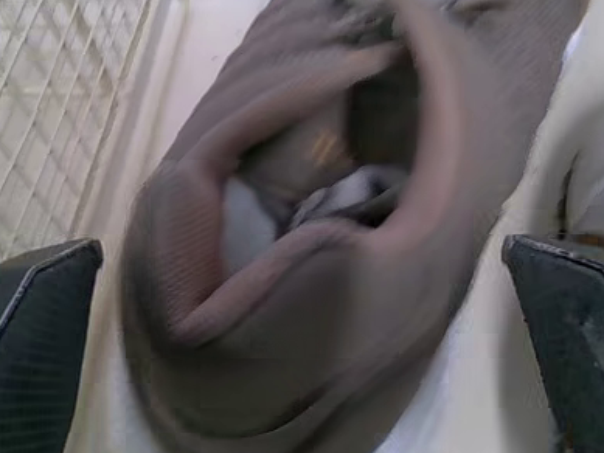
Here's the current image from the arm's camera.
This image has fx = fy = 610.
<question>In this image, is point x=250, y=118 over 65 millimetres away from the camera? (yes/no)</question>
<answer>yes</answer>
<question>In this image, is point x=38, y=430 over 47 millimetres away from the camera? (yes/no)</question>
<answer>yes</answer>
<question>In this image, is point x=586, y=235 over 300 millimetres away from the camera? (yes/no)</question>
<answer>no</answer>
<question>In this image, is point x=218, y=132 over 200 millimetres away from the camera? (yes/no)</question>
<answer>no</answer>
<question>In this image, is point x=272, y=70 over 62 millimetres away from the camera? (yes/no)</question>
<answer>yes</answer>
